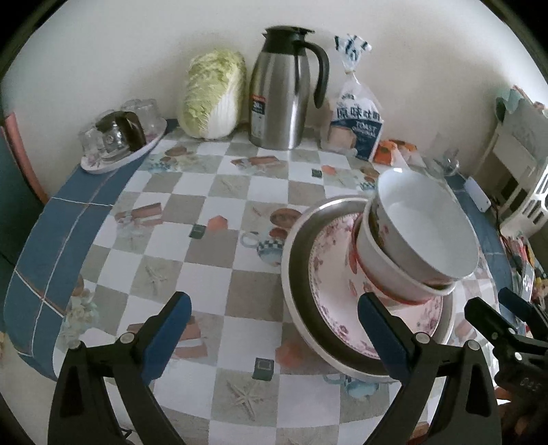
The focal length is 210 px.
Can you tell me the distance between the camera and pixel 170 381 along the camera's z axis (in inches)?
6.51

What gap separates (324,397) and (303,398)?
2.3 centimetres

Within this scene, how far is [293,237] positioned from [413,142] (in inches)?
23.35

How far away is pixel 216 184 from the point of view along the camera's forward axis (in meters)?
0.350

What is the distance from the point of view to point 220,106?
356 millimetres

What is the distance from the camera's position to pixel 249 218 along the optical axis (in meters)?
0.311

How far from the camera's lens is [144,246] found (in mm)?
265

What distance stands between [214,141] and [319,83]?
10.36 inches

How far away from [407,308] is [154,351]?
25.7 centimetres

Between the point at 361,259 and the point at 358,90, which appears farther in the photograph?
the point at 358,90

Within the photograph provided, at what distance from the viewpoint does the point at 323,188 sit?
366 millimetres

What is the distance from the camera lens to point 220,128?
0.401 metres

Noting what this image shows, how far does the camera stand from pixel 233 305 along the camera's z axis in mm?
232

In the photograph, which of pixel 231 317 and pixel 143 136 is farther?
pixel 143 136

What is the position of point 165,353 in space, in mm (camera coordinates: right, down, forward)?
(-47, 51, 72)

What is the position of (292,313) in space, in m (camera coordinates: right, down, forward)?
(0.017, 0.068, 0.173)

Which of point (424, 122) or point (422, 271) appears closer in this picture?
point (422, 271)
